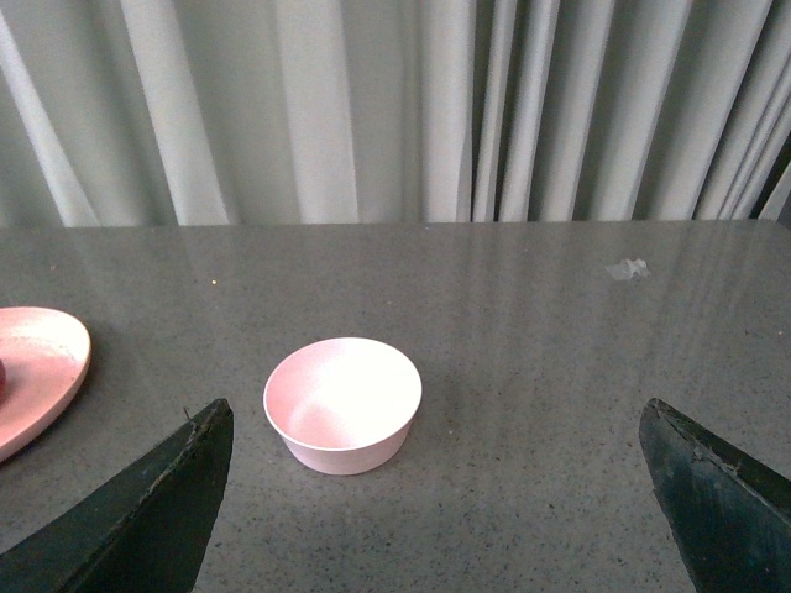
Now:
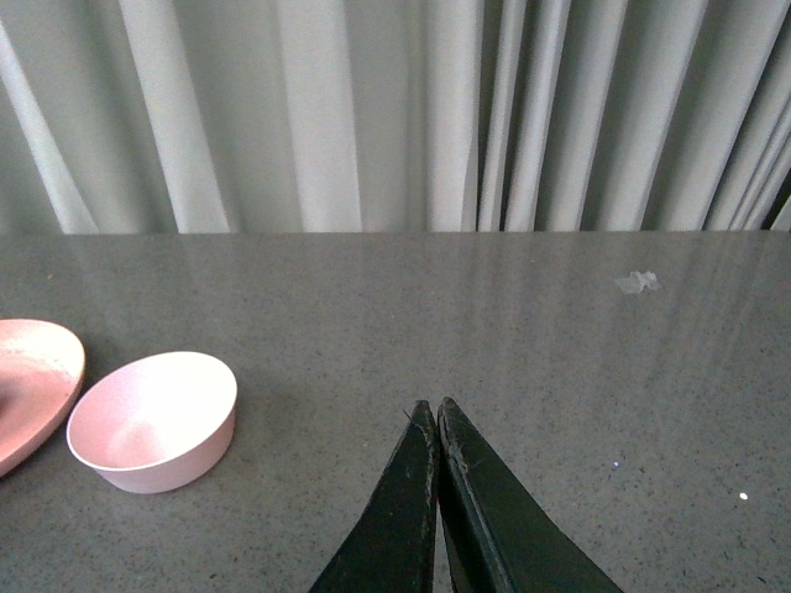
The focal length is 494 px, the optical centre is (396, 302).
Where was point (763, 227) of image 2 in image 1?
[751, 215]
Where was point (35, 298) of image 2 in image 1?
[39, 288]
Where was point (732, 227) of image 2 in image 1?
[721, 215]
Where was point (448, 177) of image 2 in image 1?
[442, 168]
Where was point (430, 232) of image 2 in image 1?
[426, 223]
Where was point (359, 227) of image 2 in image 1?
[356, 219]
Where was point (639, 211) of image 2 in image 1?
[630, 201]
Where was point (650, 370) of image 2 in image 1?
[639, 351]
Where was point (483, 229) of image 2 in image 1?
[478, 219]
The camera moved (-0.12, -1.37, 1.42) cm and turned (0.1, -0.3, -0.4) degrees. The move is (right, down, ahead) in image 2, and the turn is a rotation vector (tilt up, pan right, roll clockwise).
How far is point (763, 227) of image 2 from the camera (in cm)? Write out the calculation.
Match in image 1: (751, 215)
Lens distortion: small
Corrected for the turn = (751, 215) rotated by (-0.1, 0.3, 0.4) degrees = (755, 218)
Parallax in y = 218 - 227 = -9 px, too small to triangulate
Depth ≈ 74.1 cm
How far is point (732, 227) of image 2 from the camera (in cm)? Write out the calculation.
Match in image 1: (721, 215)
Lens distortion: small
Corrected for the turn = (721, 215) rotated by (-0.1, 0.3, 0.4) degrees = (725, 218)
Parallax in y = 218 - 227 = -9 px, too small to triangulate
Depth ≈ 72.2 cm
